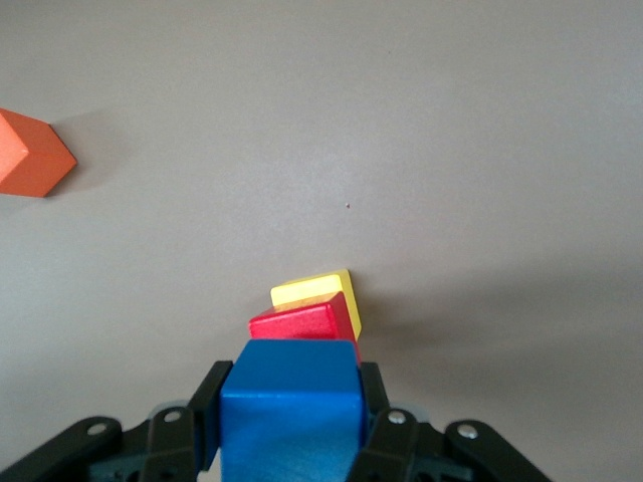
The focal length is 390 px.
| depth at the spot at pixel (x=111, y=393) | 35.2 cm |
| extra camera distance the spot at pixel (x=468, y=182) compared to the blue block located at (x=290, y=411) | 15.4 cm |
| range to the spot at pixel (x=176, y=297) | 33.7 cm |
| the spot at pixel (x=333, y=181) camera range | 31.0 cm |
